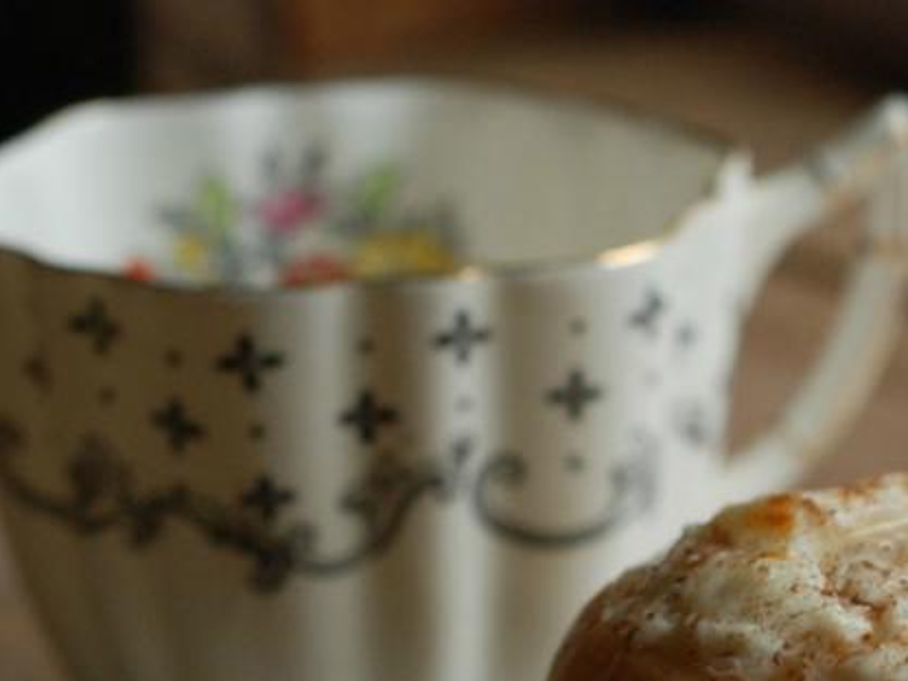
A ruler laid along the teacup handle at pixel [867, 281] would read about 1.7 inches.
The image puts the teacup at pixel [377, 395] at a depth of 14.6 inches.
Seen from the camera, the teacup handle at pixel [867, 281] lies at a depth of 16.2 inches.
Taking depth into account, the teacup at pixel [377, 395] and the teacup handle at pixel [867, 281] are 2.7 inches apart.
